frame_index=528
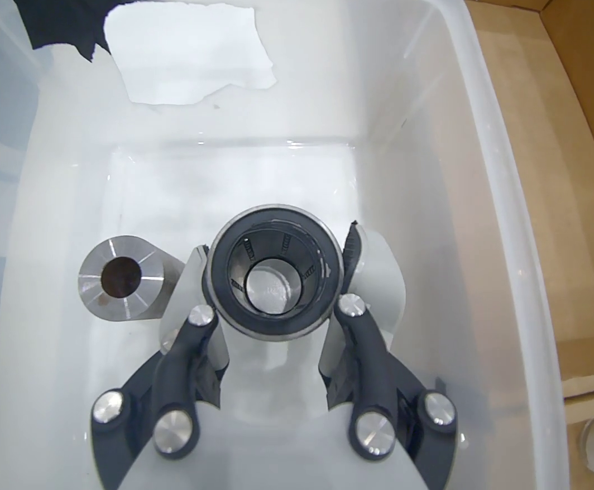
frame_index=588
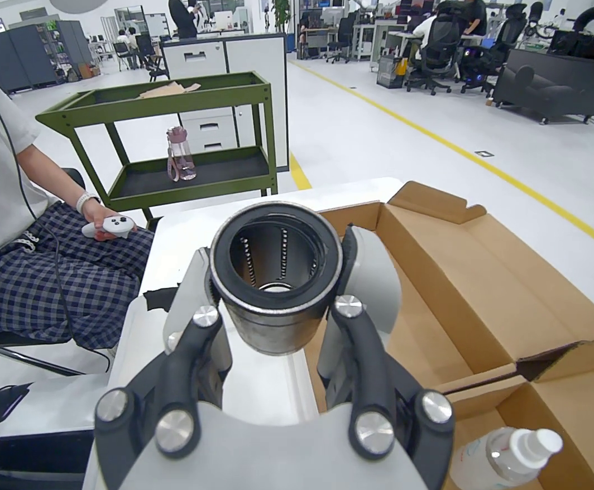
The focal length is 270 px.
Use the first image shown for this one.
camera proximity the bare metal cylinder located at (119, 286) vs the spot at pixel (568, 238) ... the bare metal cylinder located at (119, 286)
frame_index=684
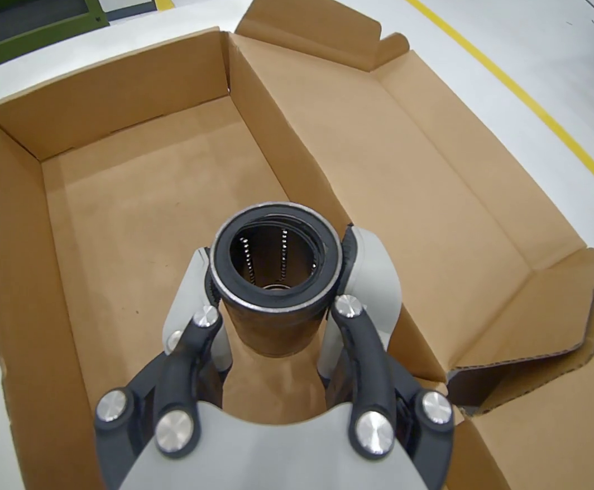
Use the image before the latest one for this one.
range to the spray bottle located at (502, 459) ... 7 inches
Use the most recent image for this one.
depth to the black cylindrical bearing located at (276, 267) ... 5 inches
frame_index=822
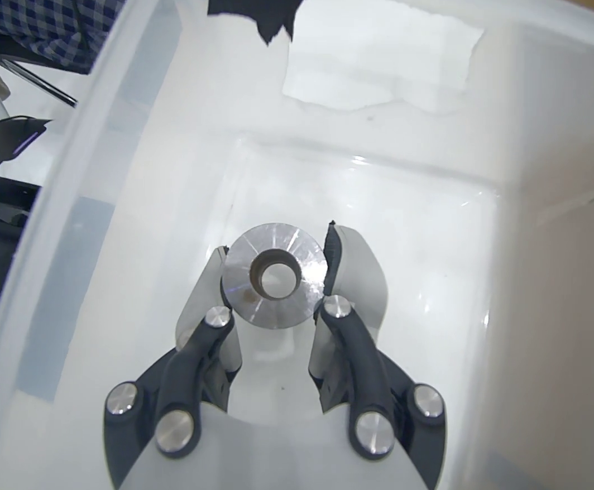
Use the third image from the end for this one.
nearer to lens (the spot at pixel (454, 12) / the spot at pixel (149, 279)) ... the spot at pixel (149, 279)
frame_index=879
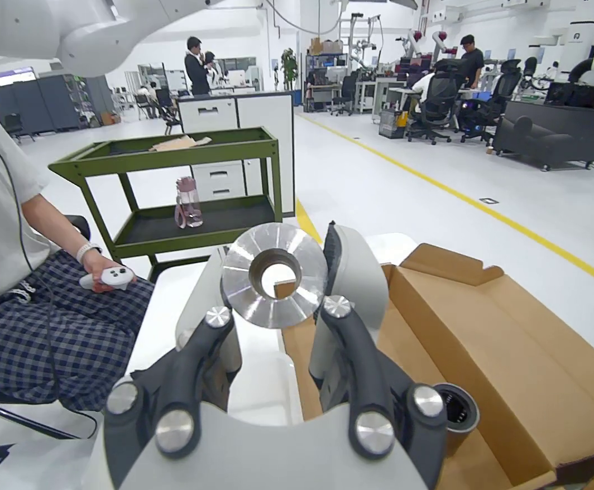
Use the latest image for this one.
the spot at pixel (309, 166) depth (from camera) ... 121 inches
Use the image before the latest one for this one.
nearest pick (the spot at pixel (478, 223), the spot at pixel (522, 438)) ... the spot at pixel (522, 438)
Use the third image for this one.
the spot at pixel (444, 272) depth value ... 7 inches
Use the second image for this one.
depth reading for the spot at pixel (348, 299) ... 4 inches
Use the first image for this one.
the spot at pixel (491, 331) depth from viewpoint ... 3 inches
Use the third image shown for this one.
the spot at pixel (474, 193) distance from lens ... 11 inches
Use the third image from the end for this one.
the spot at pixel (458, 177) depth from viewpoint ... 12 inches
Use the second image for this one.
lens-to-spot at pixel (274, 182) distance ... 42 inches
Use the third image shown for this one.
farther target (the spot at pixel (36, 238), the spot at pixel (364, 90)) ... the spot at pixel (364, 90)
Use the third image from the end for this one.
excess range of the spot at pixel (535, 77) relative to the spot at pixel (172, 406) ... 53 inches
